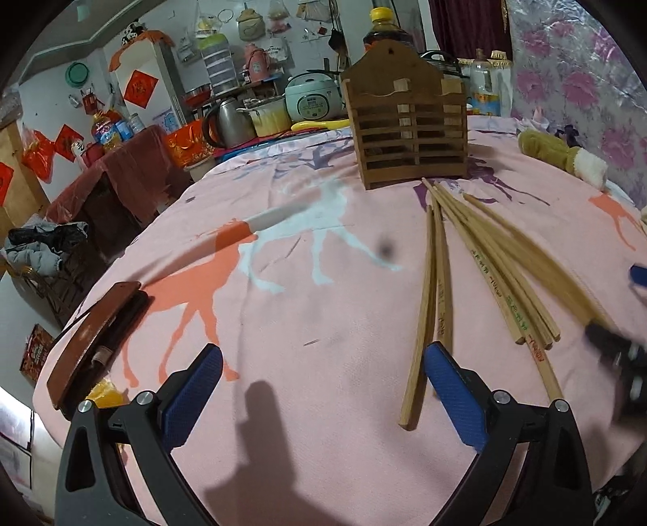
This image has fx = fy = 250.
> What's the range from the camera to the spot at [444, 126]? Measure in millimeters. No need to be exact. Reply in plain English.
It's 233 millimeters away.
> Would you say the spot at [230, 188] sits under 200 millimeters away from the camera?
no
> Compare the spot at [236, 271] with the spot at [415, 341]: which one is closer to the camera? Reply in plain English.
The closer one is the spot at [415, 341].
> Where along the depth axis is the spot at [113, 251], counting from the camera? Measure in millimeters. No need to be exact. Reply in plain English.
That's 1613 millimeters.
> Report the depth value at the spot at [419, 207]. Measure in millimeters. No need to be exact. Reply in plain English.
Close to 231 millimeters.
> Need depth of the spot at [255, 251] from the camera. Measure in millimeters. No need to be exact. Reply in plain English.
It's roughly 222 millimeters from the lens.
